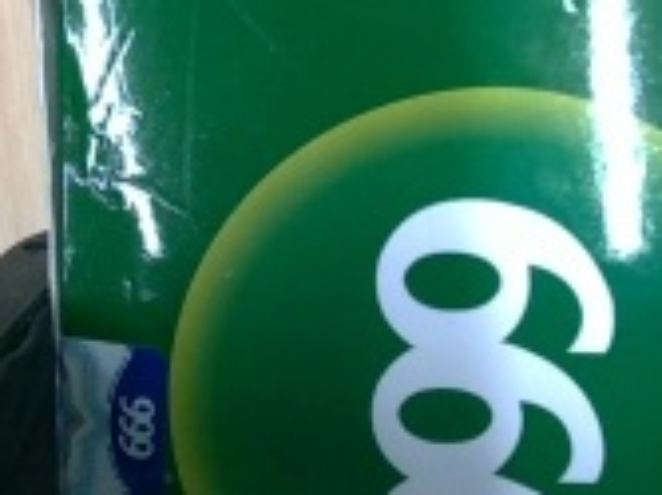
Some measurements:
What's the range from the camera to the green box seen at (x=489, y=310)? Tell me briefly.
Answer:
The green box seen at (x=489, y=310) has a depth from the camera of 0.072 metres.
